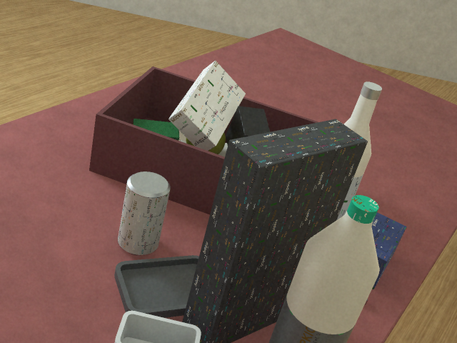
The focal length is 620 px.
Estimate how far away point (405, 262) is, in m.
1.13
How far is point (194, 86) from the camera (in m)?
1.16
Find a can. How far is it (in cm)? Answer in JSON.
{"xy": [143, 213], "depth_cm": 93.3}
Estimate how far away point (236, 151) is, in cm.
71.2
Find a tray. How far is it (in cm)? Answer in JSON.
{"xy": [156, 284], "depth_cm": 93.4}
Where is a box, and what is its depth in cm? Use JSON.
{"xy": [208, 107], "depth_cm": 112.8}
